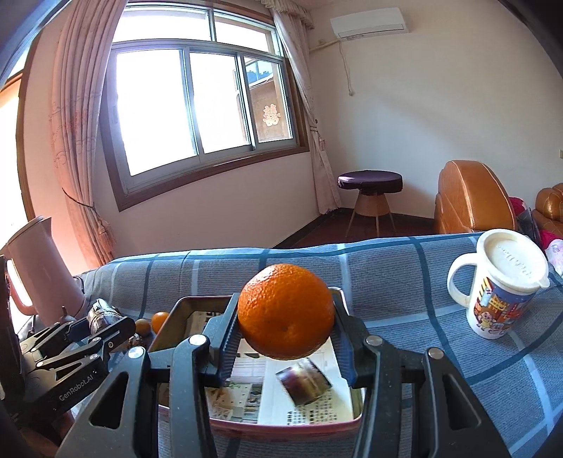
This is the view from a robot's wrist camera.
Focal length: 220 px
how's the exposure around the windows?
The windows are blown out to white by bright daylight.

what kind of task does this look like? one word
Pick-and-place

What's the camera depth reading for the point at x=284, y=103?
1.861 meters.

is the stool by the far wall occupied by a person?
No, nobody's on it

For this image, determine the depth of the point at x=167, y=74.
0.952 meters.

